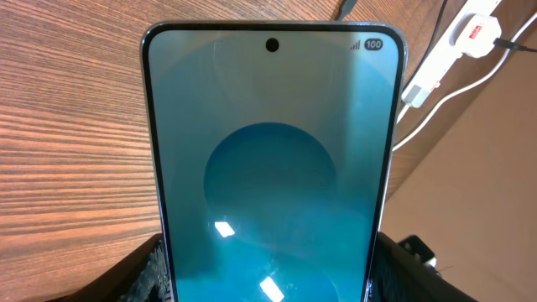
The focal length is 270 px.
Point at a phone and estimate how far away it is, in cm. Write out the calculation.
Position in the image: (273, 95)
Opposite edges: (154, 162), (388, 162)
Size in the image = 388 - 154 = 234 px
True size ≈ 6.9 cm
Distance from the camera = focal length × true size / size in the image = 270 × 6.9 / 234 = 8.0 cm
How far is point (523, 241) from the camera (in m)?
0.643
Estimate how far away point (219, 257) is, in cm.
9.0
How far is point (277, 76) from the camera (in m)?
0.074
